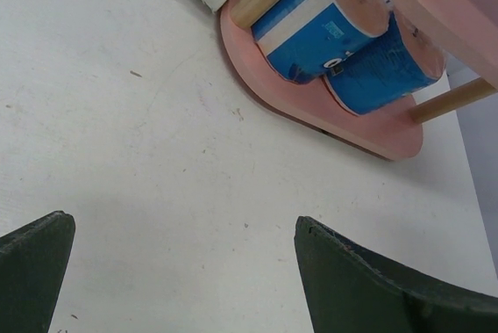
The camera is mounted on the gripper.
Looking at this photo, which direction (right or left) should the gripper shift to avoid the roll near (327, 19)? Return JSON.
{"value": "left"}
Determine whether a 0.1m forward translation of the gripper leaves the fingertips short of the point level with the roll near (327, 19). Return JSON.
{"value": true}
